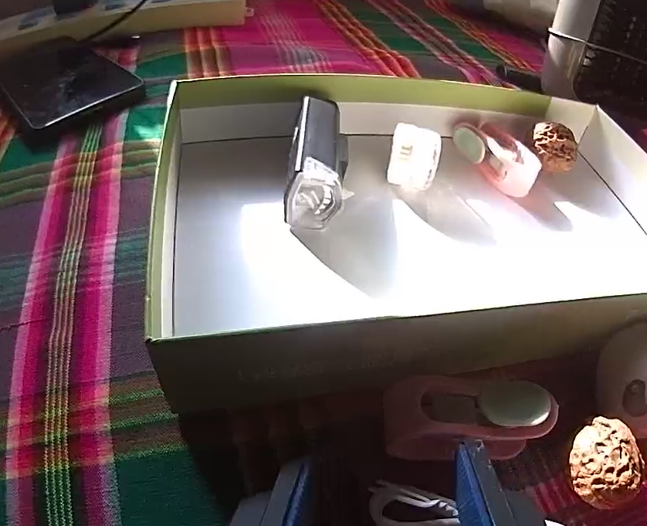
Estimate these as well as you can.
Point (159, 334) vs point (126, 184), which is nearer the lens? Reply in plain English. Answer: Pretty sure it's point (159, 334).
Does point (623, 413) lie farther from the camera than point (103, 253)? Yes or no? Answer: no
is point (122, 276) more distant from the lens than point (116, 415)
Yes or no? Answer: yes
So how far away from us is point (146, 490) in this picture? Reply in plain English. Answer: 4.6 inches, roughly.
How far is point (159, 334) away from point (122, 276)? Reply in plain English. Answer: approx 2.4 inches
